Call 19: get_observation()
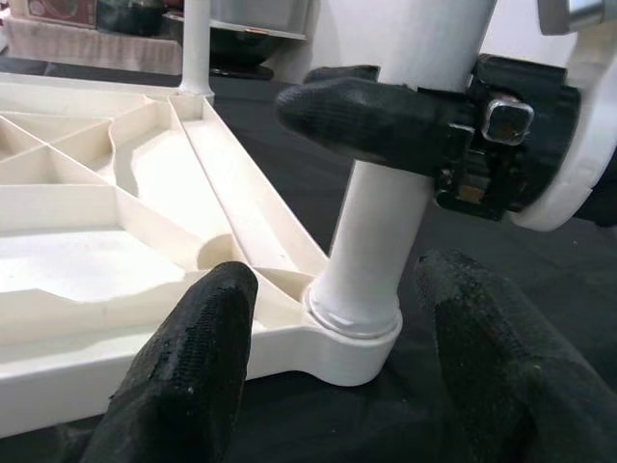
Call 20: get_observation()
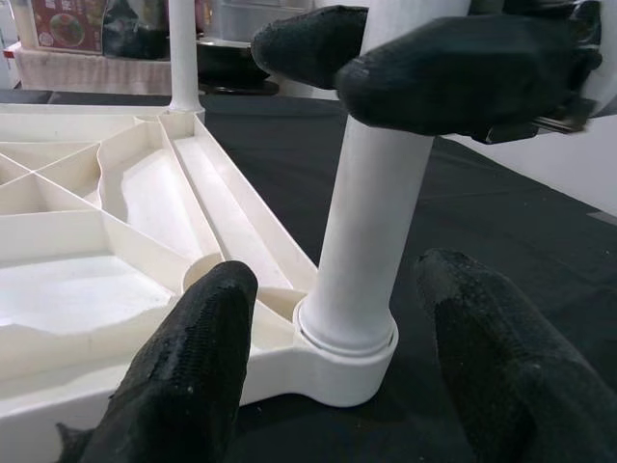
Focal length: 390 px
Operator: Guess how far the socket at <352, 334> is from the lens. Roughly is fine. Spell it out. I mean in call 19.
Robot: One hundred ninety-four millimetres
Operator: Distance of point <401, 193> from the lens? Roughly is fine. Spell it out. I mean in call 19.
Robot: One hundred fifty-seven millimetres
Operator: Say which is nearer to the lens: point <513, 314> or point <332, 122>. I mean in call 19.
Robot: Point <513, 314>
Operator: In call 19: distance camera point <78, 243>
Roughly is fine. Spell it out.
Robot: Two hundred fifty-three millimetres
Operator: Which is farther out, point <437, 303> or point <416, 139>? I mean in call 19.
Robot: Point <416, 139>
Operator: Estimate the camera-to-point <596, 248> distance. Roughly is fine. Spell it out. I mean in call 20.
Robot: Four hundred thirty-four millimetres
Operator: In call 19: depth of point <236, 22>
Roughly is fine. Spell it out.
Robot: One thousand three millimetres
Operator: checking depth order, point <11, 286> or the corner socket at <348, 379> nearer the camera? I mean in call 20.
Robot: The corner socket at <348, 379>
